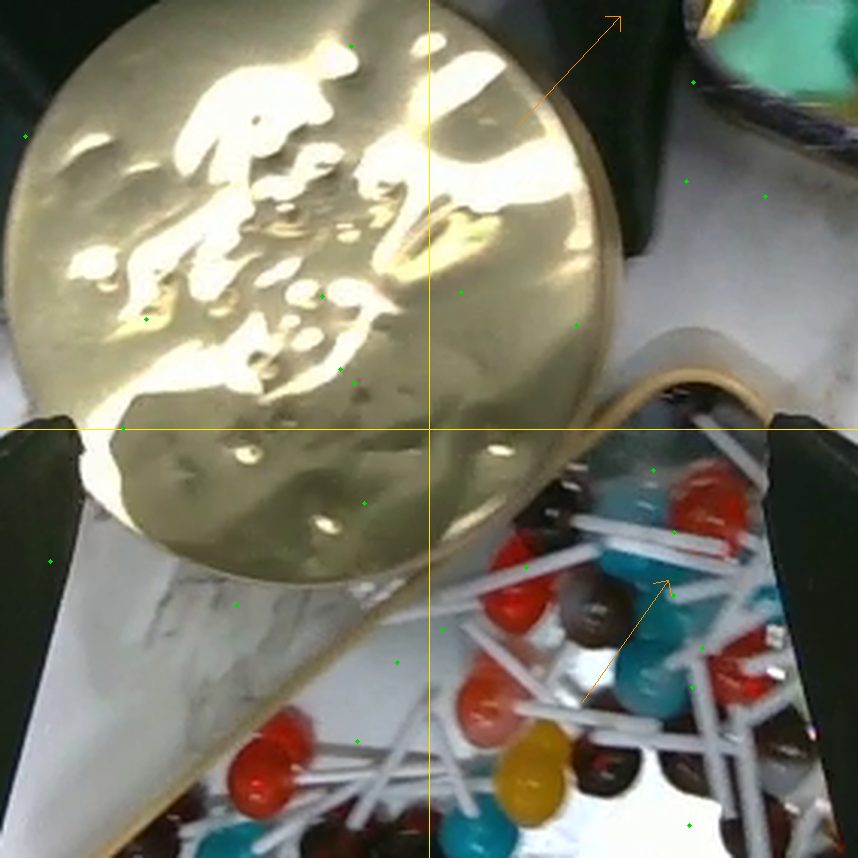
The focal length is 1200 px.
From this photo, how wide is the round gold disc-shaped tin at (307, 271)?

~82 mm

